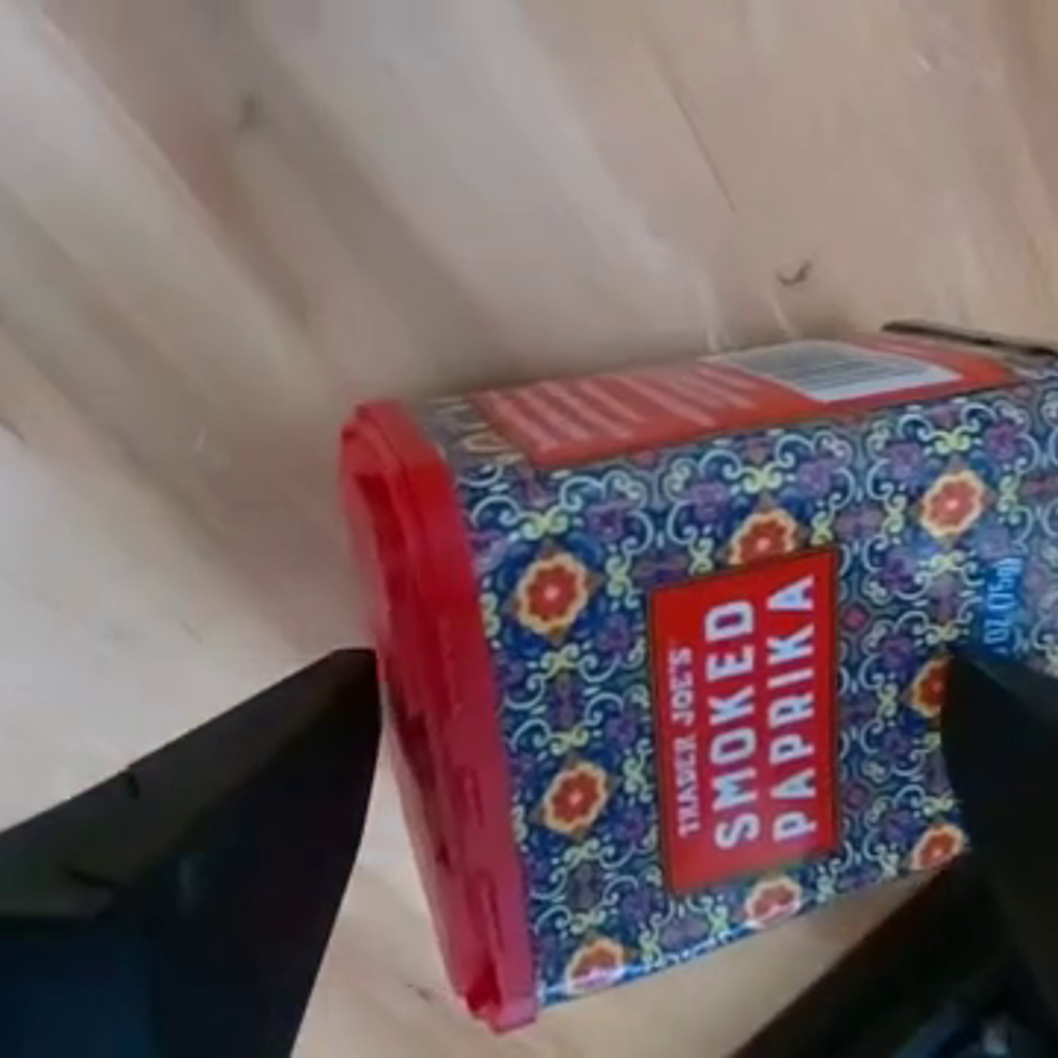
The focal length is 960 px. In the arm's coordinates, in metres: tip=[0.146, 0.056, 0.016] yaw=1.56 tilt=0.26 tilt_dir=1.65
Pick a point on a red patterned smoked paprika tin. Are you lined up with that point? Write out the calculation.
Red patterned smoked paprika tin: at (750, 662)
Spot straight below the gripper: (677, 691)
Error right in the picture: about 0.003 m
Error up in the picture: about 0.009 m
Picture right, in the arm's axes = (cos(yaw), sin(yaw)) = (cos(1.56), sin(1.56)) = (0.011, 1.000)
Picture up, in the arm's axes = (-sin(yaw), cos(yaw)) = (-1.000, 0.011)
Move = error right * picture right + error up * picture up = 0.003 * (0.011, 1.000) + 0.009 * (-1.000, 0.011) = (-0.009, 0.003) m
Target = tip + move = (0.146, 0.056) + (-0.009, 0.003) = (0.137, 0.059) m
Distance to move = sqrt((-0.009)^2 + 0.003^2) = 0.009 m
Lined up (within 0.02 m)? 0.009 < 0.02, so yes
